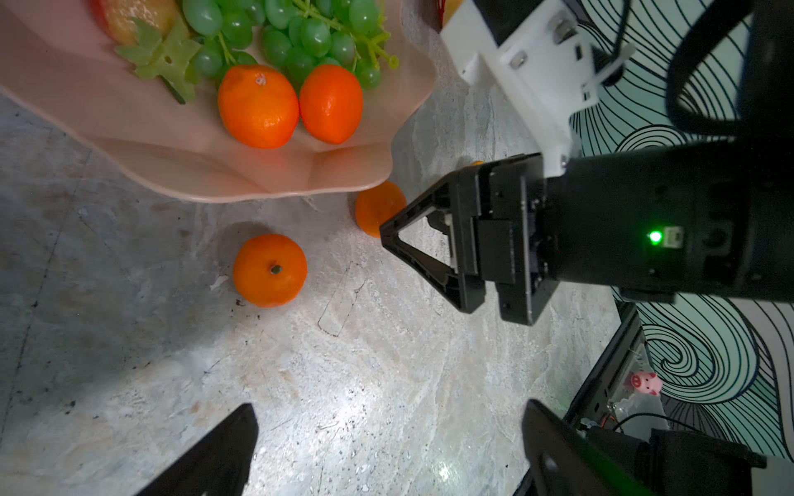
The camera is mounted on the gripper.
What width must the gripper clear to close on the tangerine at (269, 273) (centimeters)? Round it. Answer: About 4 cm, judging by the image.
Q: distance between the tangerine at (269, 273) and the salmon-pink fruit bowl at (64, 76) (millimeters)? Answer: My estimate is 113 mm.
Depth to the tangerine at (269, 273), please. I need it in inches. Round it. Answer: Looks like 6 in.
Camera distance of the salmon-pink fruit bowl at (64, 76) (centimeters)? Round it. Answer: Estimated at 12 cm.
